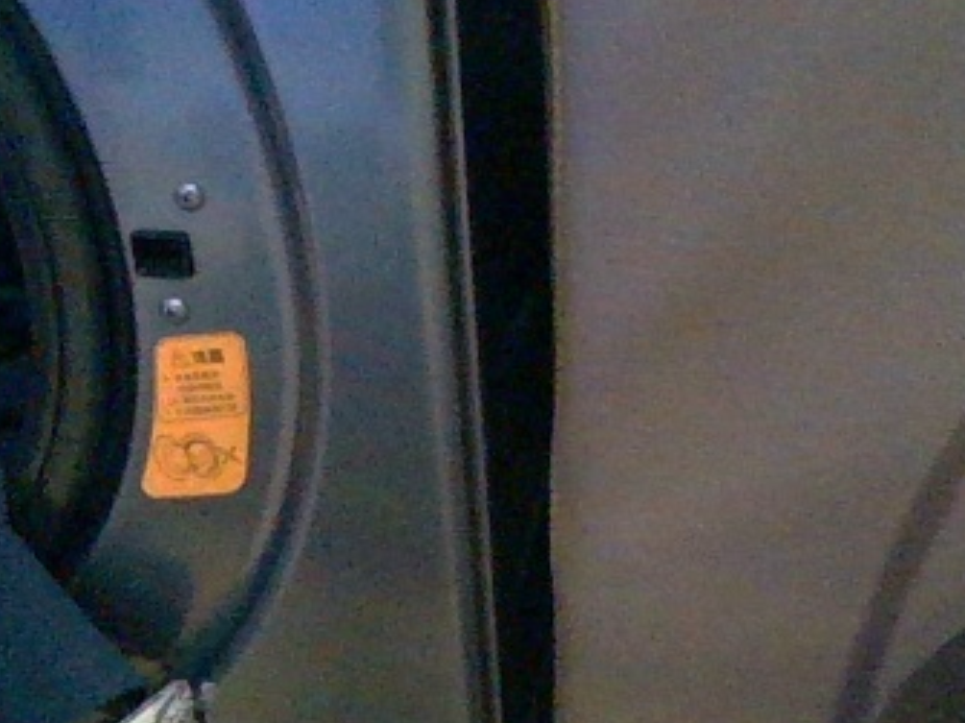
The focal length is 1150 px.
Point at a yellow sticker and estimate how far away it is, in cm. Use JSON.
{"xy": [203, 373], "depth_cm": 37.4}
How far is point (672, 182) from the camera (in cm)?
34.2
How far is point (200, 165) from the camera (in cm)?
33.8
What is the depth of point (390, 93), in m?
0.317
